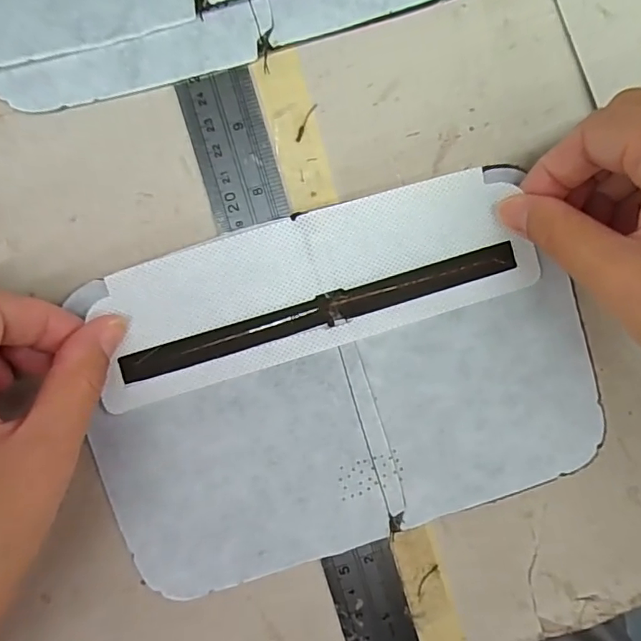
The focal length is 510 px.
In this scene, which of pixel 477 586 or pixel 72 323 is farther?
pixel 477 586

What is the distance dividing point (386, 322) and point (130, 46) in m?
0.14

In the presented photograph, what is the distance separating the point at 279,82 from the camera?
19.8cm

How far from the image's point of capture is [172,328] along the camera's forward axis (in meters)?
0.20

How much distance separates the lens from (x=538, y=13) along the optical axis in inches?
8.03

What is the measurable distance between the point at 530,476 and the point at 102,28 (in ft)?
0.79

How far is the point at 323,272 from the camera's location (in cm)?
20.2

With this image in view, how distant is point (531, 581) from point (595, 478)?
0.05 meters

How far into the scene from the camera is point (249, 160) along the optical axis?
200mm

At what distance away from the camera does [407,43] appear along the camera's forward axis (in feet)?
0.66

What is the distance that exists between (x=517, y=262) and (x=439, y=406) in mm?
66

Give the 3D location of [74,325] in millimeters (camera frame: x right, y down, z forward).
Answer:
(-90, 2, 188)

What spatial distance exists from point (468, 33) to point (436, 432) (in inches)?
6.30

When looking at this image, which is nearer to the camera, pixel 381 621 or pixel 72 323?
pixel 72 323

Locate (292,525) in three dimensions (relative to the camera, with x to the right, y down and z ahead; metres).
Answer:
(-0.011, 0.082, 0.206)

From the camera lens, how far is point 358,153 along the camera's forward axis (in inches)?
8.01

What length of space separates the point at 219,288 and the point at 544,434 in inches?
5.73

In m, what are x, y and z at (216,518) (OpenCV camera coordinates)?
(-0.042, 0.079, 0.205)

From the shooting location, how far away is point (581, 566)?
216mm

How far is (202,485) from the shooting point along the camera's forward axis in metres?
0.20

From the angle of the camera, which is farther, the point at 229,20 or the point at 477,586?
the point at 477,586
